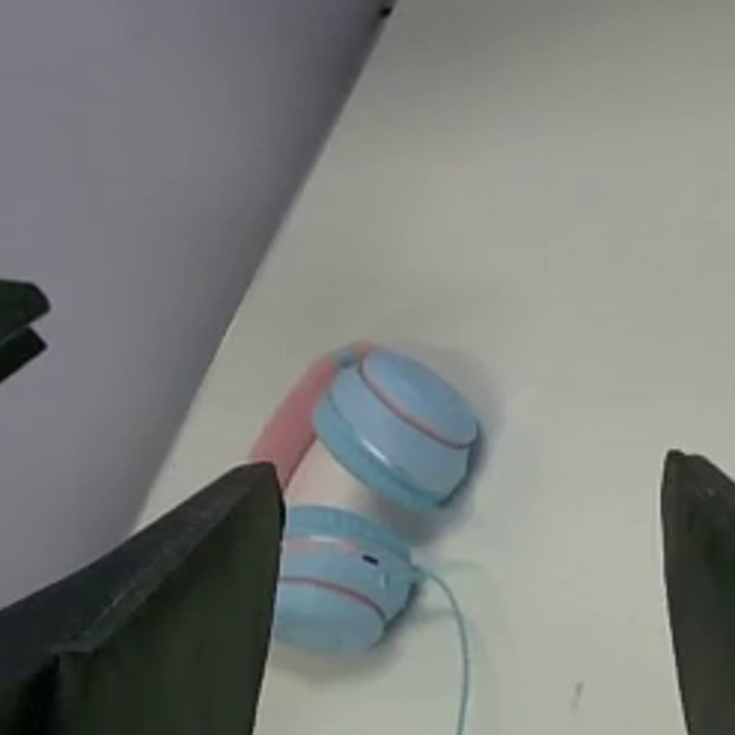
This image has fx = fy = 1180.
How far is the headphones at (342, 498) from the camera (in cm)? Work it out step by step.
Real size ~ 14.6 cm
Opposite edges: (279, 637), (407, 358)
Size in pixels = sqrt((407 - 279)**2 + (637 - 358)**2) = 307 px
Depth = focal length * real size / size in pixels = 1180 * 14.6 / 307 = 56.1 cm
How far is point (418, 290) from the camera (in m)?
0.718
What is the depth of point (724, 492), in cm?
12.9
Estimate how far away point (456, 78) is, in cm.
80.8
